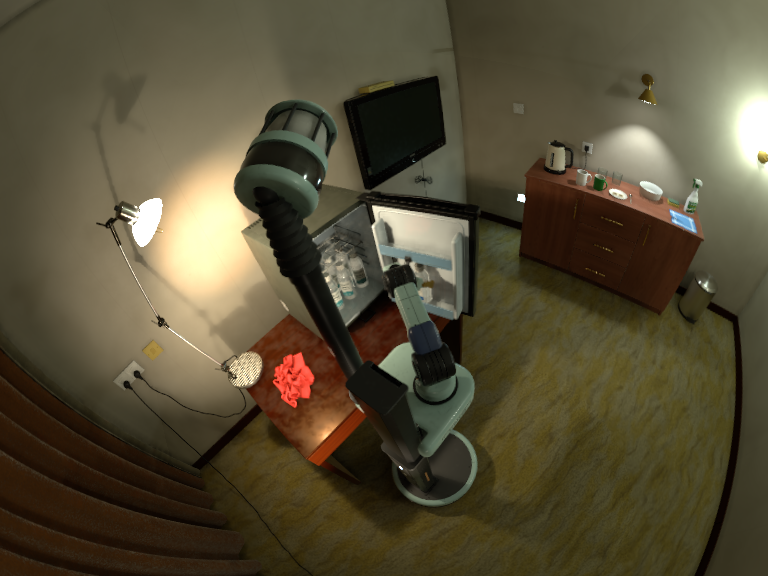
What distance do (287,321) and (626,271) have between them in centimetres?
231.6

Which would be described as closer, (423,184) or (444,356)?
(444,356)

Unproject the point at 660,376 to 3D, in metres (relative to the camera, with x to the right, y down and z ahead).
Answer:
(1.899, 0.608, 1.382)

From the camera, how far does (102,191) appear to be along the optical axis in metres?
0.763

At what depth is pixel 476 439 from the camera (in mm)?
1498

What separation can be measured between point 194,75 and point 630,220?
256.3 cm

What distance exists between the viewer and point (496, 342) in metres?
1.925

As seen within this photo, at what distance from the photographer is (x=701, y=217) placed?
1.301m

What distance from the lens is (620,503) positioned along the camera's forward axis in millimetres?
970

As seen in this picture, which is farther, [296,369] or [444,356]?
[296,369]

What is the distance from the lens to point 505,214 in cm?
274.3

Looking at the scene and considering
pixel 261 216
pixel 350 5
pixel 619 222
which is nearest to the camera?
pixel 261 216

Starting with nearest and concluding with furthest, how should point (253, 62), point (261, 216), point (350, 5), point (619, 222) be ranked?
point (261, 216) < point (253, 62) < point (350, 5) < point (619, 222)

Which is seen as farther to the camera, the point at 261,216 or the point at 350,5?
the point at 350,5

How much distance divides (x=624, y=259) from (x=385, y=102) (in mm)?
1967

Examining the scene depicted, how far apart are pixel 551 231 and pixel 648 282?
887 mm

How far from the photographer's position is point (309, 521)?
129.3 cm

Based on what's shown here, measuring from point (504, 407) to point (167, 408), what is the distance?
195.4 cm

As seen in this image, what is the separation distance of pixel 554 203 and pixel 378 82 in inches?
57.74

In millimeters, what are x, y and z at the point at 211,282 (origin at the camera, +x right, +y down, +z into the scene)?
(-848, -27, 1313)

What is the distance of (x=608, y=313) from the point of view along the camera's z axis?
1849mm

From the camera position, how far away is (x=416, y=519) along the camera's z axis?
1238 millimetres

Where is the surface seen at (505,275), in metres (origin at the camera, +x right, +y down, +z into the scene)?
(1.001, -0.103, 2.341)
